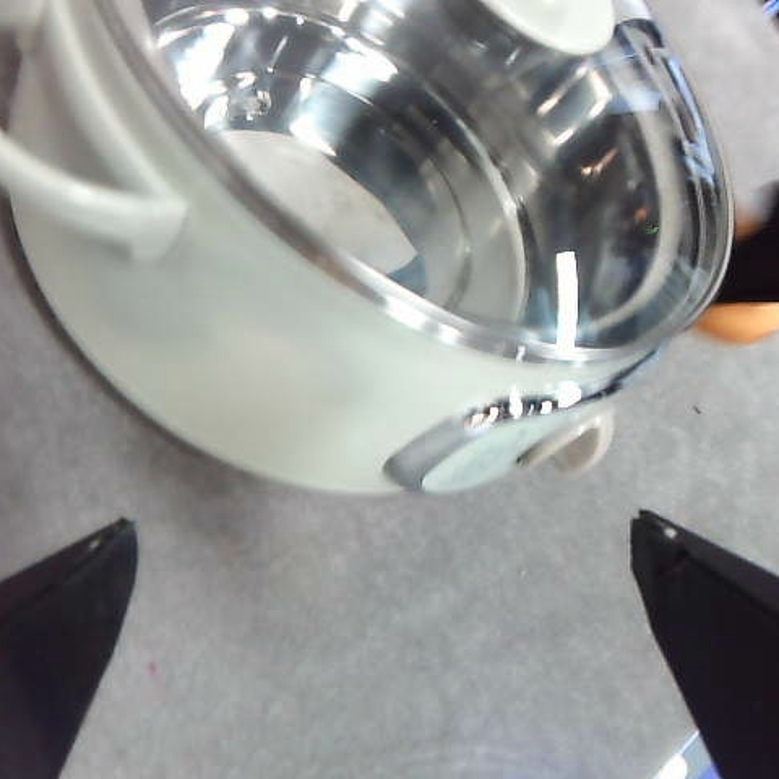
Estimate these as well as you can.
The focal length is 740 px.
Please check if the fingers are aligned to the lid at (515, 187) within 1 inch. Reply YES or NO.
NO
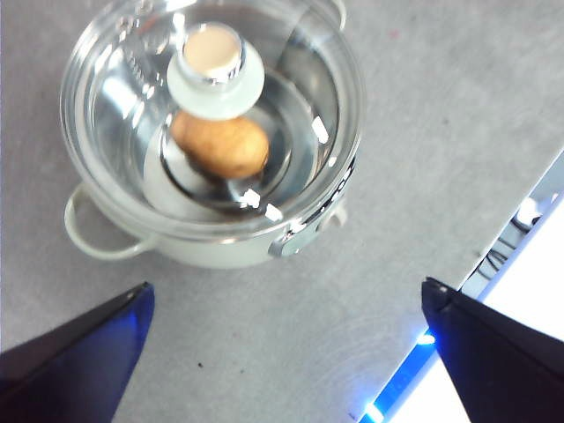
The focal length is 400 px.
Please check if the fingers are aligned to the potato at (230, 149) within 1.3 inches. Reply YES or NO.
NO
